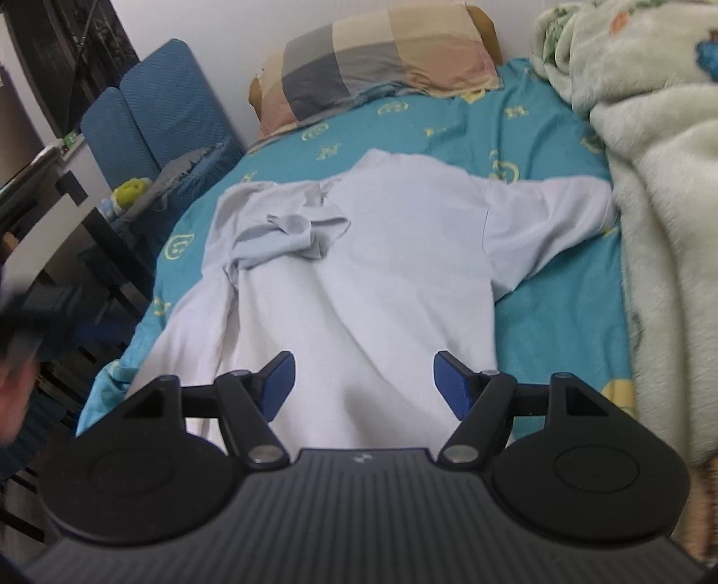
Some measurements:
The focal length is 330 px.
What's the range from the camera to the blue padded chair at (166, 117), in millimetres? The camera is 1051 mm from the blue padded chair at (166, 117).
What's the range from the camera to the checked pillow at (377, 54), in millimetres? The camera is 747 mm from the checked pillow at (377, 54).
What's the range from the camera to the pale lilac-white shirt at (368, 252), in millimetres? The camera is 295 mm from the pale lilac-white shirt at (368, 252).
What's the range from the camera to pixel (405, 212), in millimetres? The camera is 324 mm from pixel (405, 212).
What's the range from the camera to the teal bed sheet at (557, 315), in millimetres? The camera is 235 mm from the teal bed sheet at (557, 315).
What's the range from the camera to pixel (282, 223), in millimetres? The camera is 355 mm from pixel (282, 223).
